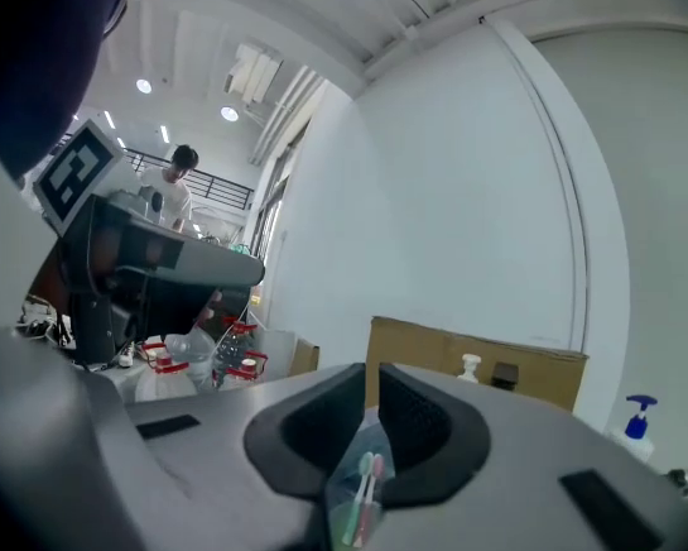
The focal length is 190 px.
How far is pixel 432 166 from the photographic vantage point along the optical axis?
1.962 ft

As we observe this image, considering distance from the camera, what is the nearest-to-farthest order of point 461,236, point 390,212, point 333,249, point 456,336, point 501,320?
point 501,320 → point 456,336 → point 461,236 → point 390,212 → point 333,249

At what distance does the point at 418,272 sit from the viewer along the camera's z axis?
578 millimetres

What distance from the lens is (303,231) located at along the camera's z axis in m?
1.43

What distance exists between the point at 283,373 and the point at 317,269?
674mm

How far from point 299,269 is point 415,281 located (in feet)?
3.04

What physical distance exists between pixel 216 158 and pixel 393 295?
7303 mm

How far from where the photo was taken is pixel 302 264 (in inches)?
51.82

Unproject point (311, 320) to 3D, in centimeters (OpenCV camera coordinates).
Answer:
(-18.7, 25.3, 106.5)

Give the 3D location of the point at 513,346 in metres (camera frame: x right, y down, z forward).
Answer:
(0.359, 0.161, 0.305)

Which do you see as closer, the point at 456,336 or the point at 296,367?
the point at 456,336

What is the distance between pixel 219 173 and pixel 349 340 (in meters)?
7.00

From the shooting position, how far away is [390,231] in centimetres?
70.8

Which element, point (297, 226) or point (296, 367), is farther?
point (297, 226)

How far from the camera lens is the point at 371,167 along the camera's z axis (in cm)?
90.1

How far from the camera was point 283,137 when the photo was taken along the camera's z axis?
463.0cm

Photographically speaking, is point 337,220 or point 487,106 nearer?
point 487,106

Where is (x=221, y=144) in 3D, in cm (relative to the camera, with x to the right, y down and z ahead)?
(-414.3, -419.4, 502.0)

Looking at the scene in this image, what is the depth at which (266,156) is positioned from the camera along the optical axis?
222.87 inches

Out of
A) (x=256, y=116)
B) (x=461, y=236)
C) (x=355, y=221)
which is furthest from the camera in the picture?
(x=256, y=116)

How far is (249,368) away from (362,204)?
0.90 meters

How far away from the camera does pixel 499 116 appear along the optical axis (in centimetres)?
39.3

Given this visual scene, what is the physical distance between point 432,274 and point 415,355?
0.25 meters
